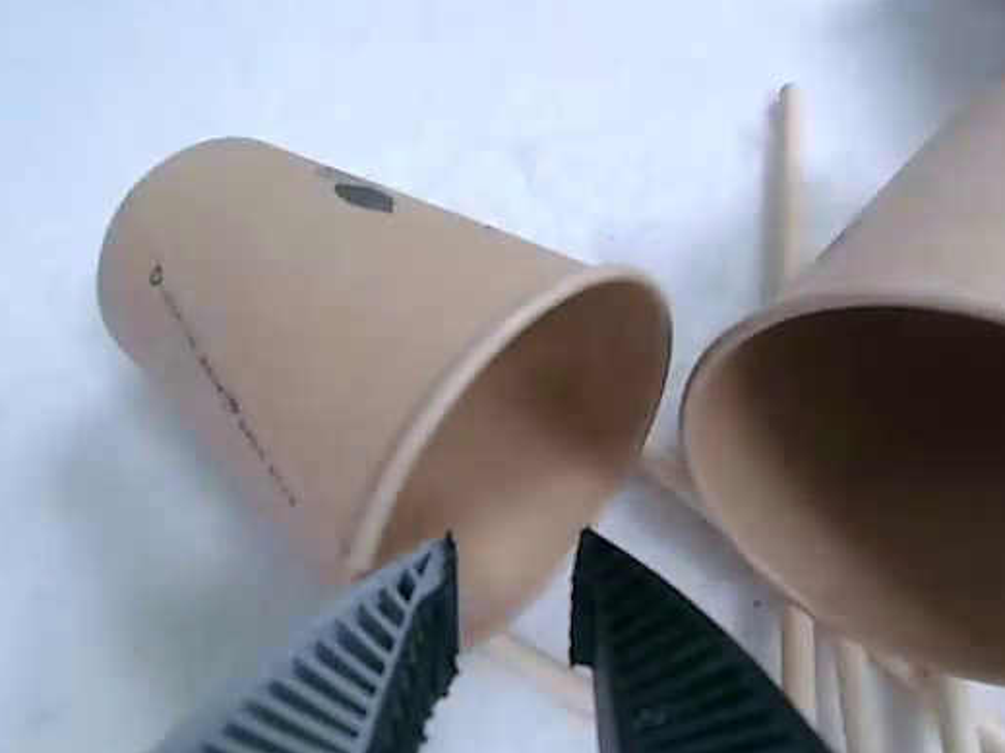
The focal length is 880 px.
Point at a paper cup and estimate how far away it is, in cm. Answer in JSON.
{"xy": [403, 374], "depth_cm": 10.2}
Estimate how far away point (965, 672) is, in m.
0.119
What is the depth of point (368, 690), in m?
0.099
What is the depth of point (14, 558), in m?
0.171
